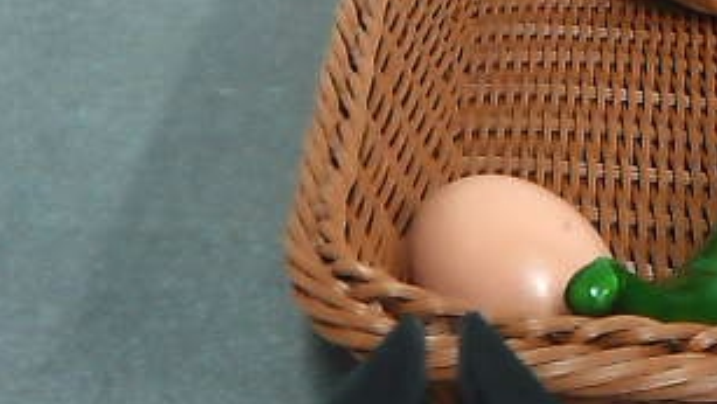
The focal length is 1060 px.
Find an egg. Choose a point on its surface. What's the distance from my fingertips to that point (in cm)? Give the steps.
Where the fingertips would meet: at (450, 347), depth ≈ 12.3 cm
Egg: at (500, 244), depth ≈ 24.1 cm
Ahead = object depth - fingertip depth = 24.1 - 12.3 = 11.8 cm
Right of the fingertips ≈ 1.2 cm
Down from the fingertips ≈ 0.5 cm
Distance = √(ahead² + right² + down²) = √(11.8² + 1.2² + 0.5²) = 11.9 cm
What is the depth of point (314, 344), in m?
0.273
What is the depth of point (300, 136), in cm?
34.6
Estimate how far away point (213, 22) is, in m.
0.404
